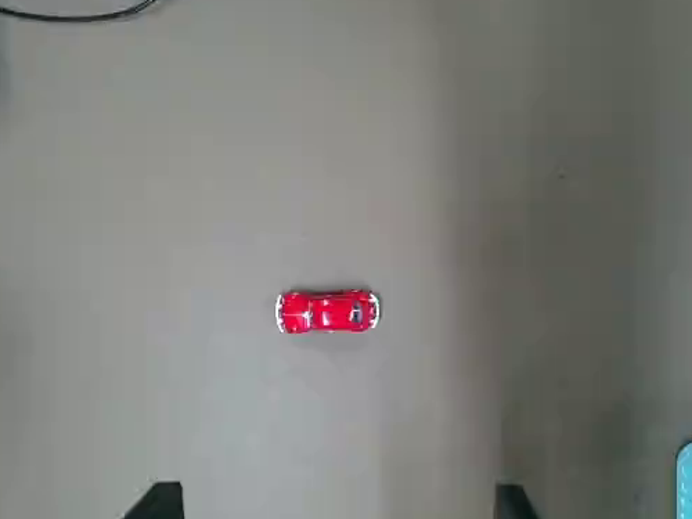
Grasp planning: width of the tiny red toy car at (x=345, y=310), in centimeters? Close to 4.2 centimeters.
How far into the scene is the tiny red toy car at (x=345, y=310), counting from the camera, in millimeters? Roughly 602 millimeters.
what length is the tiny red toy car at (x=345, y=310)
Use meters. Probably 0.119 meters.
